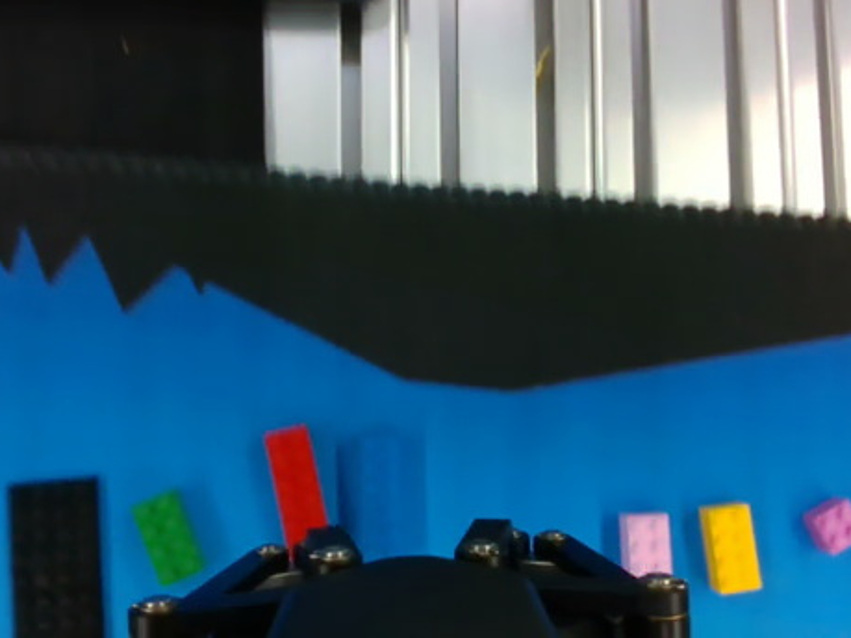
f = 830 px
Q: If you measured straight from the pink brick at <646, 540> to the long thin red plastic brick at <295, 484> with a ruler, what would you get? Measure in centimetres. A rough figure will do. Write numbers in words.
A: Fourteen centimetres
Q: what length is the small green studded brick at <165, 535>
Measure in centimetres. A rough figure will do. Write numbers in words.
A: Three centimetres
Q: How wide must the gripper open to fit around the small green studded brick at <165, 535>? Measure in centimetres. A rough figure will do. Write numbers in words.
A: Two centimetres
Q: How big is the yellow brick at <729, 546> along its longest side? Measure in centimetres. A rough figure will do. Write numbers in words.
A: Three centimetres
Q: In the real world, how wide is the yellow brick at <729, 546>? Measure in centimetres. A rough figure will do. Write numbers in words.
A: Two centimetres
